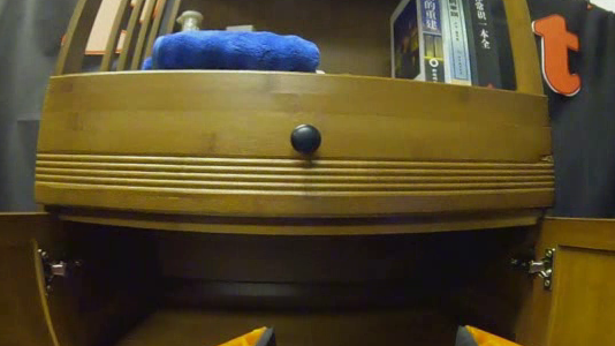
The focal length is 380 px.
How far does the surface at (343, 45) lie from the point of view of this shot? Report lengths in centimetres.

67.8 centimetres.

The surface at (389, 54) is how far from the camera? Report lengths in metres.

0.678 metres.

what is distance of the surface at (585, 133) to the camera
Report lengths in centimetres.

76.1 centimetres.

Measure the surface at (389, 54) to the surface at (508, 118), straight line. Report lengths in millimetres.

412 millimetres.

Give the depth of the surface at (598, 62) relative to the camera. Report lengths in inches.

29.8 inches.

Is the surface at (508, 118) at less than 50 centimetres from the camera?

Yes.

